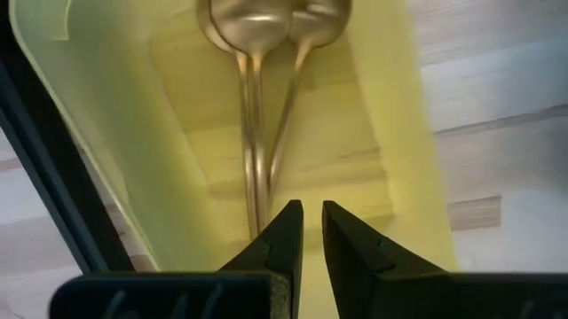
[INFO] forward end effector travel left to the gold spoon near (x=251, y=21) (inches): 2.0
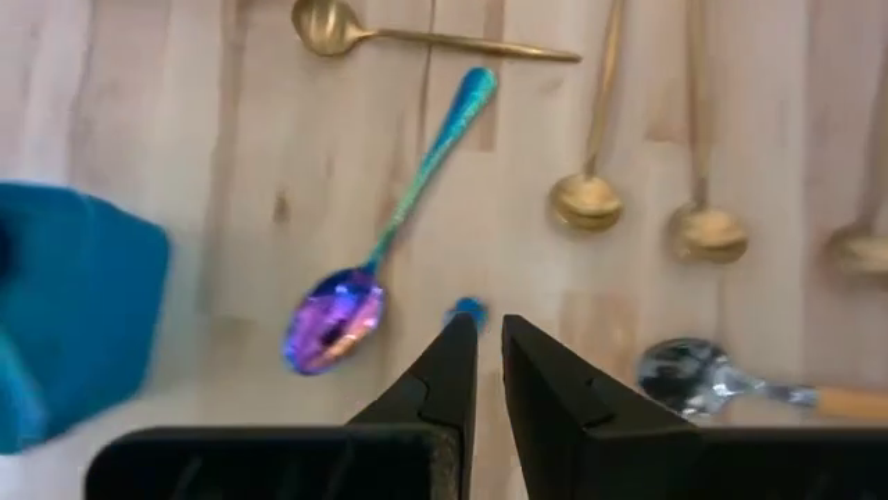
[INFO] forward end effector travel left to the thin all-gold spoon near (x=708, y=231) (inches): 5.3
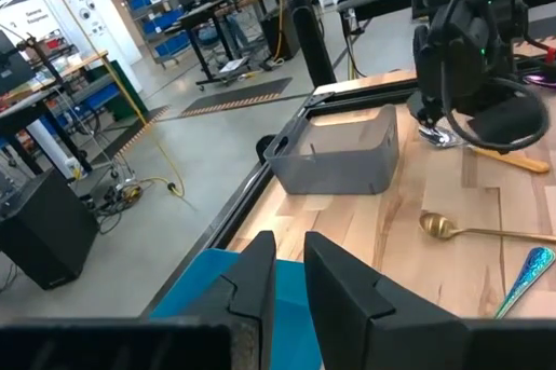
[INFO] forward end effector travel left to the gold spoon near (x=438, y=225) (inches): 10.8
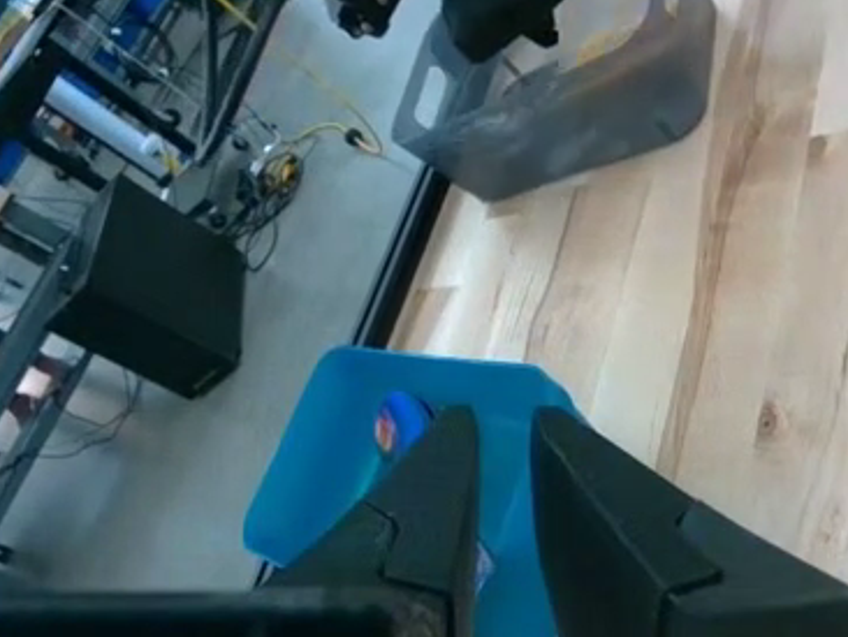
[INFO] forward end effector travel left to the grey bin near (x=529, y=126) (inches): 15.1
